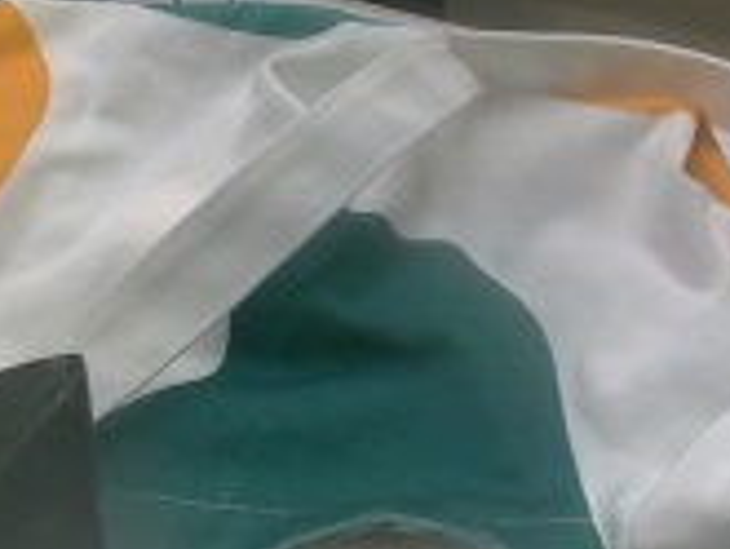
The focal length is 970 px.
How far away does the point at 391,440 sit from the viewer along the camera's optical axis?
0.769 feet

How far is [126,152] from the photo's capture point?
0.29 meters

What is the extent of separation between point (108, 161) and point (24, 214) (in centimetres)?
2.8

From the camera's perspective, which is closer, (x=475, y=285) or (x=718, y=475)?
(x=718, y=475)

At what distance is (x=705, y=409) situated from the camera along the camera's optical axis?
0.780 ft

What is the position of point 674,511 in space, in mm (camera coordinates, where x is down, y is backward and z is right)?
(49, -194, 65)

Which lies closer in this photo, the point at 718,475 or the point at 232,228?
the point at 718,475

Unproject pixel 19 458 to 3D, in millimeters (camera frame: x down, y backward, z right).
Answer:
(15, -79, -28)

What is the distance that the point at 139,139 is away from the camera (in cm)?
29.1

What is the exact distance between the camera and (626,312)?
271mm

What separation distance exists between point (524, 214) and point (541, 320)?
0.137 feet

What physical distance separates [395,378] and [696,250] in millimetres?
97

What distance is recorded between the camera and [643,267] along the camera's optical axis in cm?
28.1

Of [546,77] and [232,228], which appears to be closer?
[232,228]

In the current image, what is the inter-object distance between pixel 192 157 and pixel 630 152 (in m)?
0.14

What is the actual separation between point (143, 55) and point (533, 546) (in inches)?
7.56

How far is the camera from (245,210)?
23.7 centimetres

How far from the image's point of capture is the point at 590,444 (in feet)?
0.78

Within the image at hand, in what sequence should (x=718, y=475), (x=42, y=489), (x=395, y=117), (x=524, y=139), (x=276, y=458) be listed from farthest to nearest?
(x=524, y=139) → (x=395, y=117) → (x=276, y=458) → (x=718, y=475) → (x=42, y=489)

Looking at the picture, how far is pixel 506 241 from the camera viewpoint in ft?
0.95

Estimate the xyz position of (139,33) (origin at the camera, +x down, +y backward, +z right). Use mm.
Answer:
(-74, -307, -69)

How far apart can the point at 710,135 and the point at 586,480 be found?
134 millimetres

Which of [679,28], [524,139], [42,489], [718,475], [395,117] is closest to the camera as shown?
[42,489]
